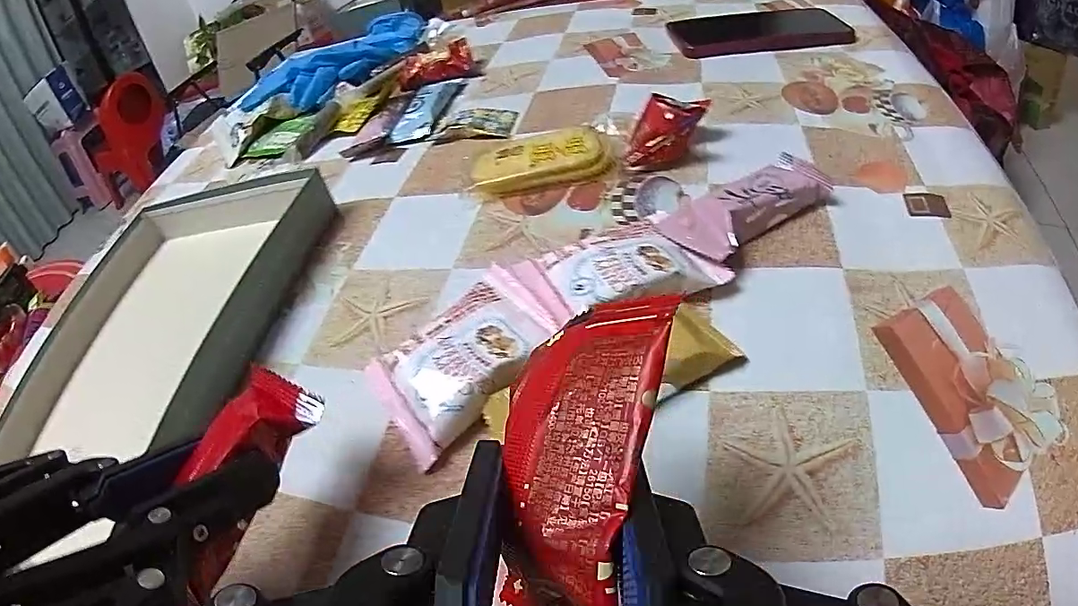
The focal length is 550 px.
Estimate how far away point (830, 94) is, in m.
0.33
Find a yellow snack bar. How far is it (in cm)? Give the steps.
Pixel: (563, 155)
Edges: (471, 174), (608, 147)
Size in pixels = √((608 - 471)² + (174 - 147)²) = 140 px
Real size ≈ 7.9 cm
Distance = focal length · real size / size in pixels = 550 · 7.9 / 140 = 31.0 cm
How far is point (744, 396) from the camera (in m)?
0.19
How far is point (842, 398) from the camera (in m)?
0.18
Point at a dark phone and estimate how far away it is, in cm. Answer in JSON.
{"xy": [697, 38], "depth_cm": 40.4}
